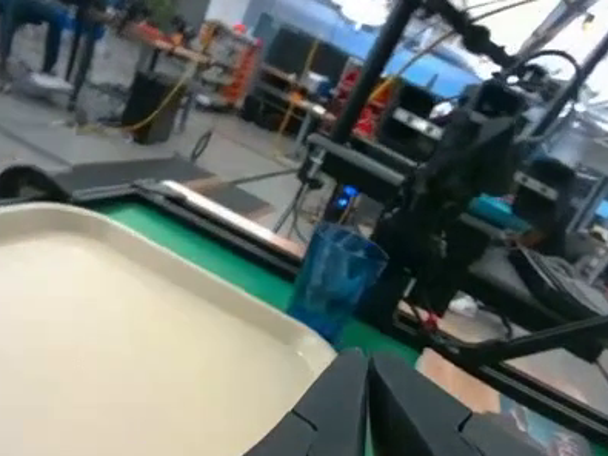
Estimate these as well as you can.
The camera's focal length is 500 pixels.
<question>How far away along the pointing direction is the tray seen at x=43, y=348 from the gripper fingertips, in mm? Roughly is fine. Reply in plain English.</question>
<answer>About 222 mm along the axis.</answer>
<question>What is the forward (approach-axis) distance from the jaw tips to the blue cup, in mm? Roughly is fine. Reply in plain English.</question>
<answer>Roughly 395 mm ahead of the tips.</answer>
<question>Do I correct left or right to get aligned with the tray? Reply in plain English.</question>
<answer>For the tray, it's left.</answer>
